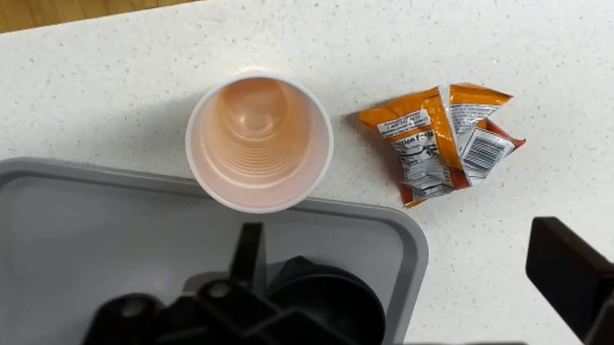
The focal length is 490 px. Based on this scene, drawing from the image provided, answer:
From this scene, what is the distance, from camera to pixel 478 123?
41.1 cm

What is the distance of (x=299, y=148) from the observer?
14.54 inches

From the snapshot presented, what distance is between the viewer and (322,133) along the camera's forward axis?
0.323 meters

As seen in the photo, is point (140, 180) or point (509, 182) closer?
point (140, 180)

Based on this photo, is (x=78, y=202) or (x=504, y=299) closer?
(x=78, y=202)

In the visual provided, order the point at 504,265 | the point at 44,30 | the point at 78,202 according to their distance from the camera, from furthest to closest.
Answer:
the point at 504,265 > the point at 78,202 > the point at 44,30

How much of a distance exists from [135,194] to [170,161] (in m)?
0.044

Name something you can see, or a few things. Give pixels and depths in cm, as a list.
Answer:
- grey tray (72, 251): 44.0 cm
- orange cup (260, 143): 42.1 cm

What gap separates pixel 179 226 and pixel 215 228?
0.033 meters

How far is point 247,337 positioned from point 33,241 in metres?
0.413

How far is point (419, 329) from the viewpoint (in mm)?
519

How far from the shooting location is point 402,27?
411mm

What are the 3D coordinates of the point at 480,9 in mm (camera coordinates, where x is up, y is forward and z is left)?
(136, 413, -145)

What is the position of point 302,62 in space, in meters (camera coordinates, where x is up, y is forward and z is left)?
(0.092, 0.411, 0.004)

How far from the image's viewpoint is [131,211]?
0.434 meters

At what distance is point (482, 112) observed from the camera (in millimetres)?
385

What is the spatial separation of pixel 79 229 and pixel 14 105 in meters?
0.117

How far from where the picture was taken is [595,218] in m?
0.497
